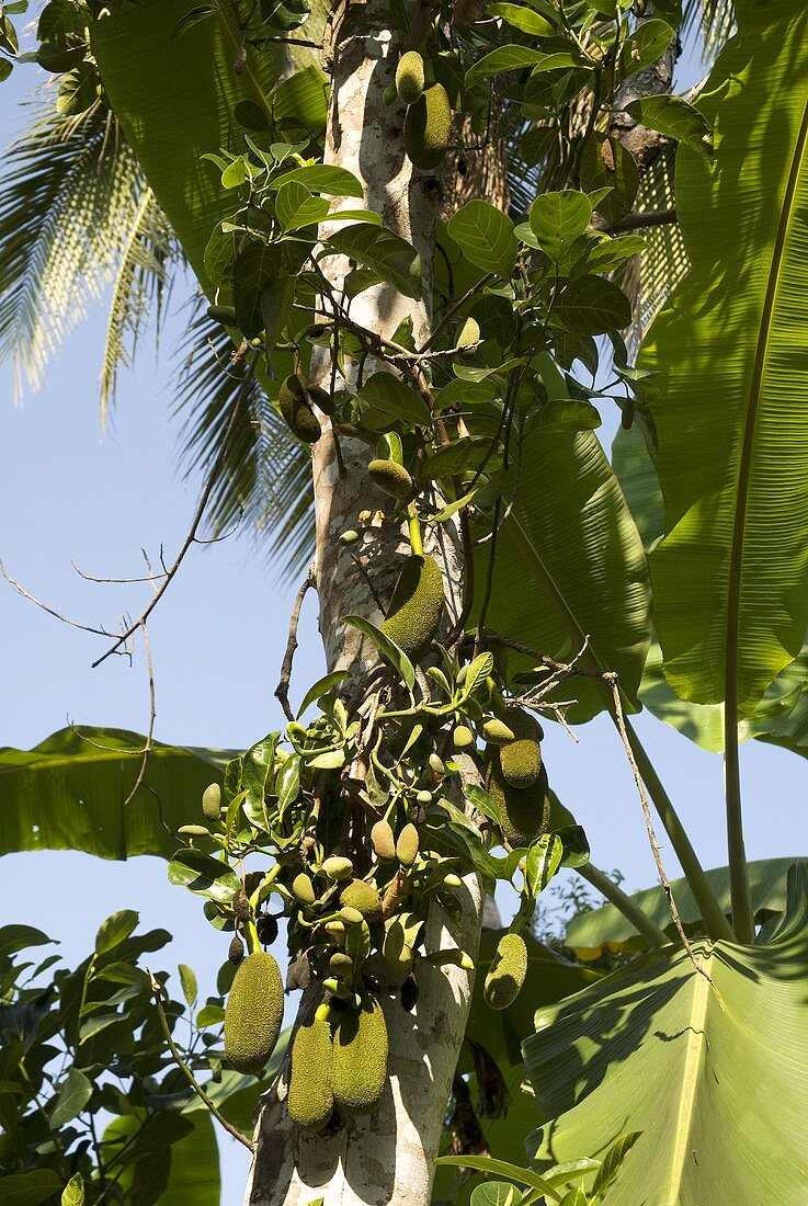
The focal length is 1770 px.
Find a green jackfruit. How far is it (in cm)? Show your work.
Position in the image: (253, 1013)
Edge pixels: (245, 1074), (262, 951)
Size in the image = √((262 − 245)² + (1074 − 951)²) = 124 px
Real size ≈ 21.0 cm
Depth = focal length × real size ÷ size in the image = 1770 × 21.0 ÷ 124 = 299.8 cm
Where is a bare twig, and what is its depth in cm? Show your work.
Position in the image: (292, 646)
Edge pixels: (286, 718), (313, 564)
Size in the image = √((313 − 286)² + (718 − 564)²) = 156 px
Real size ≈ 31.8 cm
Depth = focal length × real size ÷ size in the image = 1770 × 31.8 ÷ 156 = 360.8 cm
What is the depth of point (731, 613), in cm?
524.6
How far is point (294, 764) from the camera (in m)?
3.32
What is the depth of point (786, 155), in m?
4.54
